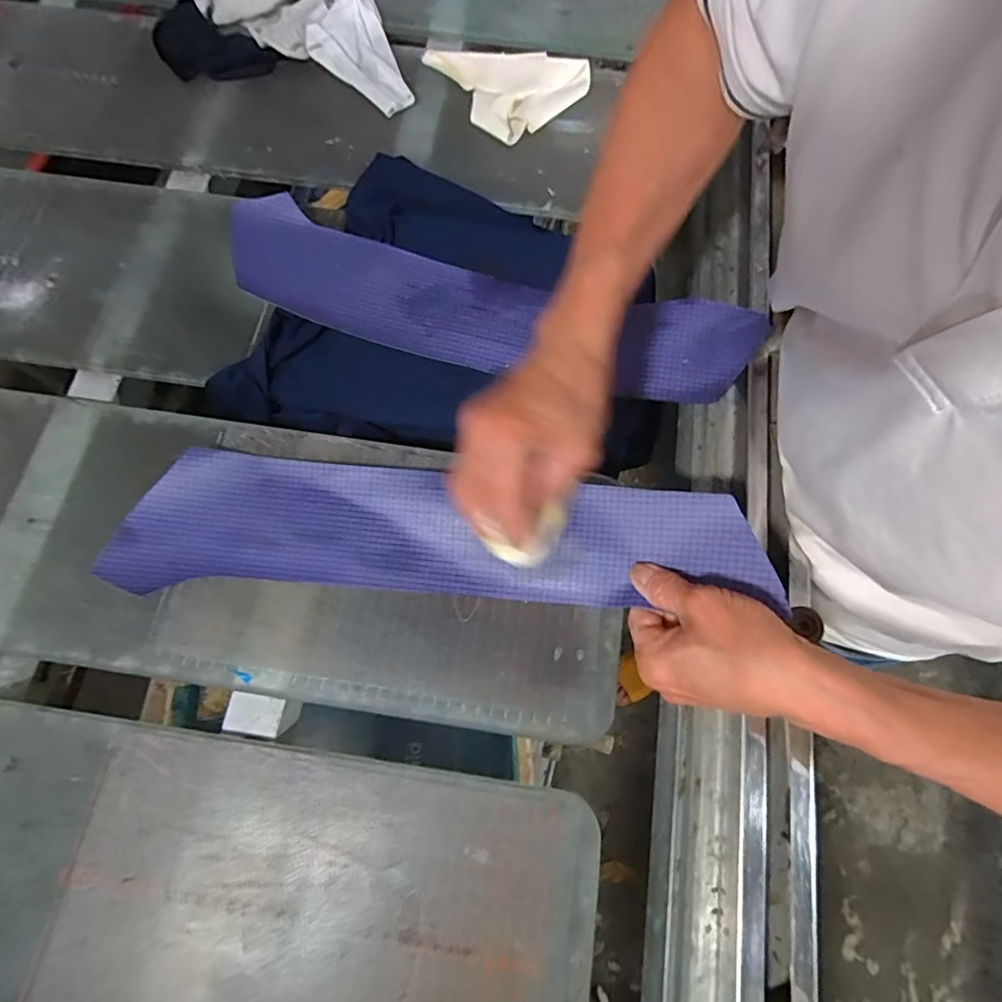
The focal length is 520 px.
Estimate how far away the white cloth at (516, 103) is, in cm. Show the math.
Edge pixels: (422, 63), (591, 69)
Real span ≈ 16.9 cm
Apparent span = √((591 − 422)² + (69 − 63)²) = 169 px
Depth = focal length × real span ÷ apparent span = 520 × 16.9 ÷ 169 = 52.0 cm
